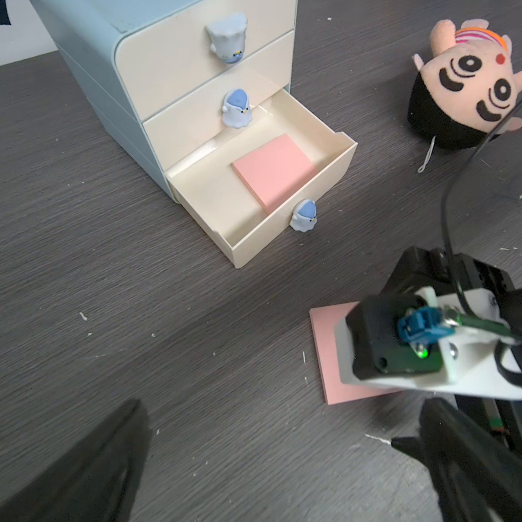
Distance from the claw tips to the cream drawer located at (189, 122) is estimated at 23 centimeters.
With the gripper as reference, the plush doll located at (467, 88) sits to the right.
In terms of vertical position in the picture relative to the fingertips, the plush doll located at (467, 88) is further up.
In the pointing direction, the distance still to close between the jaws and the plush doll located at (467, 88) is 28 centimeters.
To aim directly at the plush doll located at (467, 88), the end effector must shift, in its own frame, up.
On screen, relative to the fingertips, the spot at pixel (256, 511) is lower.
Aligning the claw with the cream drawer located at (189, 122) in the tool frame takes 8 centimeters to the left and 7 centimeters up.
